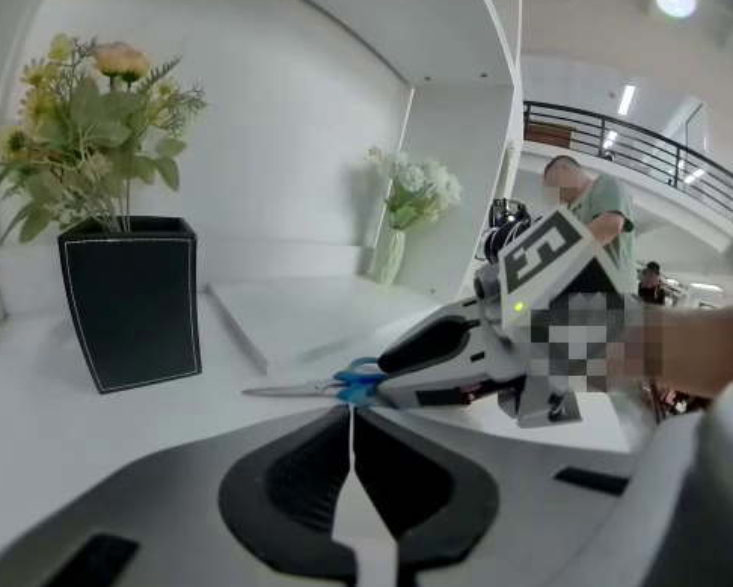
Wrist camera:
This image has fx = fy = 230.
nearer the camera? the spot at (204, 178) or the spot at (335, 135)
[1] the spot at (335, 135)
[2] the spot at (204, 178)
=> 2
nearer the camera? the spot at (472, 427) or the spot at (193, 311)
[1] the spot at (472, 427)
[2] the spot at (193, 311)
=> 2
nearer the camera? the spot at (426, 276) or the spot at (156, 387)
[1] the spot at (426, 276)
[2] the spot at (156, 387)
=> 2
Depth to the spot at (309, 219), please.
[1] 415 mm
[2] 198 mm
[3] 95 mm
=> 1
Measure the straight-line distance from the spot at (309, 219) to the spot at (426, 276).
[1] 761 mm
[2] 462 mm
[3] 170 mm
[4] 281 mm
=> 4
